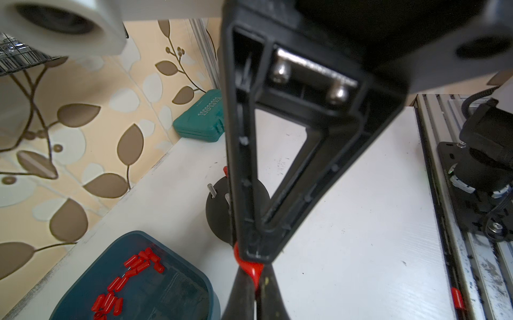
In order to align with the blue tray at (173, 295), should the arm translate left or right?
left
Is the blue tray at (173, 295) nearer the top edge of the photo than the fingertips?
no
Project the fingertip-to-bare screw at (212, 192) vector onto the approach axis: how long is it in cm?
17.5 centimeters
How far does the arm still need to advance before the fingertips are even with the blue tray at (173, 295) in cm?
11.4 centimeters
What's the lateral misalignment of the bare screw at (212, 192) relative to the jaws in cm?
7.1 centimeters left
